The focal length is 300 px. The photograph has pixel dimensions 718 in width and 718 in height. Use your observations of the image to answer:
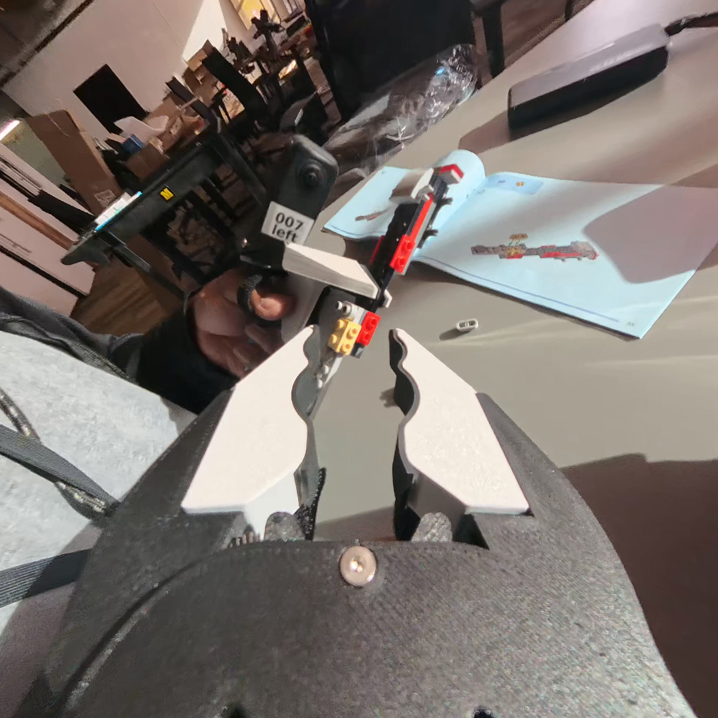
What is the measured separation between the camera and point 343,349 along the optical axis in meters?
0.144

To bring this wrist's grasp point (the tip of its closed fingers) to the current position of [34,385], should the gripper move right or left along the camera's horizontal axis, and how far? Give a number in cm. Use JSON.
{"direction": "left", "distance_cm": 21.2}

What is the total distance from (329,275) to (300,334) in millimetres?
46

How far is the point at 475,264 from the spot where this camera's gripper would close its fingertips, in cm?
16.6

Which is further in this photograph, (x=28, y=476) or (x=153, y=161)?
(x=153, y=161)

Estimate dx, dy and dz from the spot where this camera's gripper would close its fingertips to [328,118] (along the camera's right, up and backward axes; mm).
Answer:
(-337, 2691, -3234)

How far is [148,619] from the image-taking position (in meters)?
0.044

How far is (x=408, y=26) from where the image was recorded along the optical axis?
93.8 centimetres

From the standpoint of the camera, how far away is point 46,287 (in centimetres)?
406.8

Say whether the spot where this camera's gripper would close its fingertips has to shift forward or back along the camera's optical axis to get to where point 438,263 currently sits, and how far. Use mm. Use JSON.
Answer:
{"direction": "forward", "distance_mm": 127}

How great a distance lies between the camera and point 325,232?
1.390 feet

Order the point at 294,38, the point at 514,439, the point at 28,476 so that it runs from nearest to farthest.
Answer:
the point at 514,439 → the point at 28,476 → the point at 294,38

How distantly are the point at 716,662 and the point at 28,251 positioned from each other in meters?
6.365

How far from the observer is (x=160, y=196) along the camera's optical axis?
141.6cm

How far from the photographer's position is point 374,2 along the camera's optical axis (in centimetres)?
93.7

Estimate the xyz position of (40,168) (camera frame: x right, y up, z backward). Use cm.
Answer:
(-527.8, 316.8, -499.9)

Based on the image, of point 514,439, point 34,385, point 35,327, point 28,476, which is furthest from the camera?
point 35,327

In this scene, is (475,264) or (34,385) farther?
(475,264)

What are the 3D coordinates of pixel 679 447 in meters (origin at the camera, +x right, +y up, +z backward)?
(0.156, -0.043, -0.147)

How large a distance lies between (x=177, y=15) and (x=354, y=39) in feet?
18.755

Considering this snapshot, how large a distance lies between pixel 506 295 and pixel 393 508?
17.9 cm

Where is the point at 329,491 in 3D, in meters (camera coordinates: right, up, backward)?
(-0.022, -0.097, -0.221)

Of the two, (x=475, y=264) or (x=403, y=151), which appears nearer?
(x=475, y=264)

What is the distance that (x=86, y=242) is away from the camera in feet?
4.734

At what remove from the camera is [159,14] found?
13.950 ft

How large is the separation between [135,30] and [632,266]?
6963mm

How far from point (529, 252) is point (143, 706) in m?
0.295
